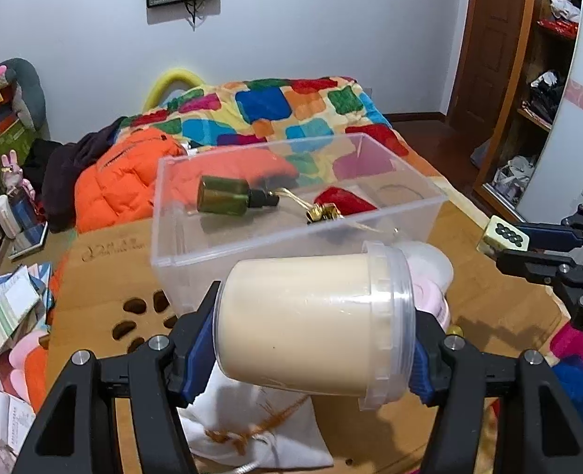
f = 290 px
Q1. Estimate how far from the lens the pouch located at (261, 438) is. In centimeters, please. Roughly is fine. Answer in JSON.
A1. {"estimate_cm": 13}

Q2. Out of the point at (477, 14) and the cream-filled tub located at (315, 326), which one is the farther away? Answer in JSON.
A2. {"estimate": "point at (477, 14)"}

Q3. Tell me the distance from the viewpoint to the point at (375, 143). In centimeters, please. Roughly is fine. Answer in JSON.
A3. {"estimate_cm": 33}

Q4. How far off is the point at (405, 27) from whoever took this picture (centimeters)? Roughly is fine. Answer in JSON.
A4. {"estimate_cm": 154}

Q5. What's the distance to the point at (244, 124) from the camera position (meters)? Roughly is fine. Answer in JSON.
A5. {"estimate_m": 0.79}

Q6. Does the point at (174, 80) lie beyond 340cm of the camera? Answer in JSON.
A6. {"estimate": false}

